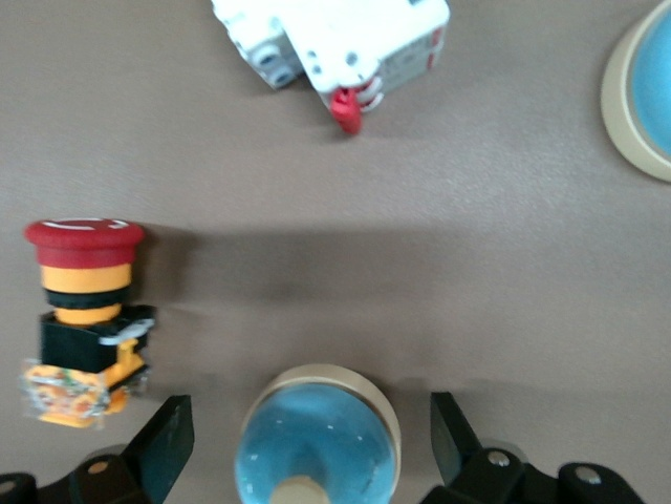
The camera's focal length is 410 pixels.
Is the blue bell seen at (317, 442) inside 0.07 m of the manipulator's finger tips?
yep

